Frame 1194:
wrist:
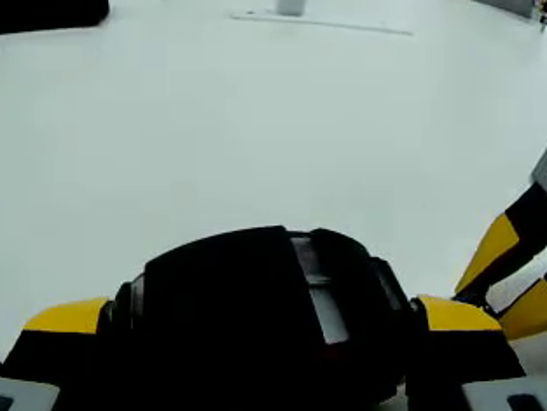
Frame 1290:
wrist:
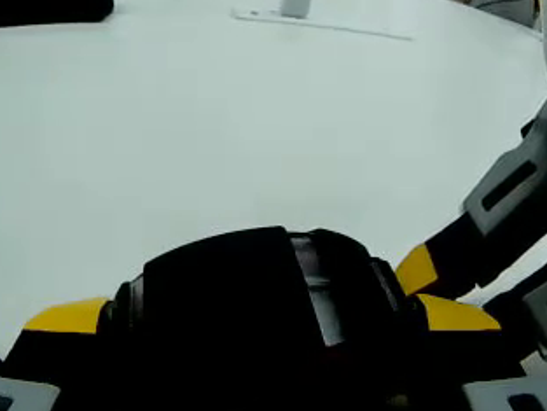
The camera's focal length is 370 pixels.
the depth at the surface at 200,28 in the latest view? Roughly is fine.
approximately 41 cm

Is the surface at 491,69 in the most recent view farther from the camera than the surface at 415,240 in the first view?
yes

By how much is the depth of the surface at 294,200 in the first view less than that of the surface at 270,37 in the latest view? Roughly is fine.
20 cm

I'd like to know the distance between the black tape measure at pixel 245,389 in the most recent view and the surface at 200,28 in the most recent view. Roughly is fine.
approximately 43 cm

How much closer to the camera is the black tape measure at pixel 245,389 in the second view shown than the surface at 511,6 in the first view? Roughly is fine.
107 cm

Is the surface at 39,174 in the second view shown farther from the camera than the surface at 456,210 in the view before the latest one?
no

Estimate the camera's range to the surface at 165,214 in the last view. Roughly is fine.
approximately 20 cm

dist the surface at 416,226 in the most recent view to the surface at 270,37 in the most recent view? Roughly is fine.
approximately 31 cm

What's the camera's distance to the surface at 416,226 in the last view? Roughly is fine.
approximately 22 cm

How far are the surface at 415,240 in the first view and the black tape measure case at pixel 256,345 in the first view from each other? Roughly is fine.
approximately 16 cm

